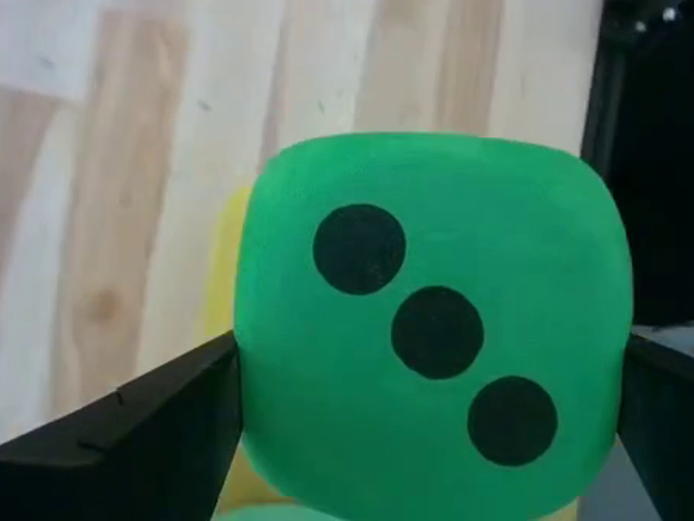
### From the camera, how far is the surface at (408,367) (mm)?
92 mm.

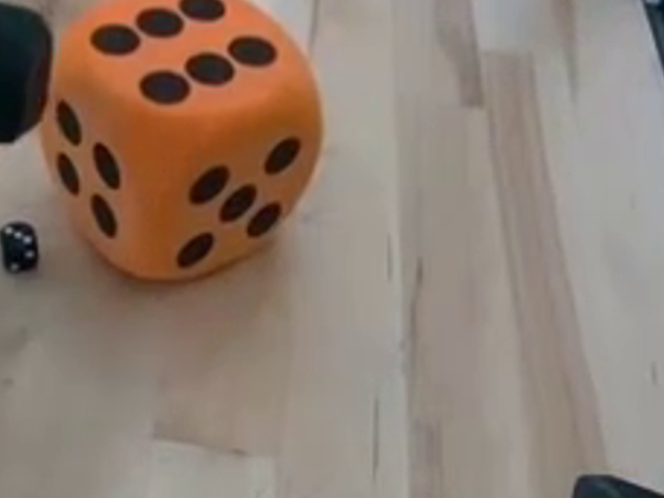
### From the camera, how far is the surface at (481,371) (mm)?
368 mm.

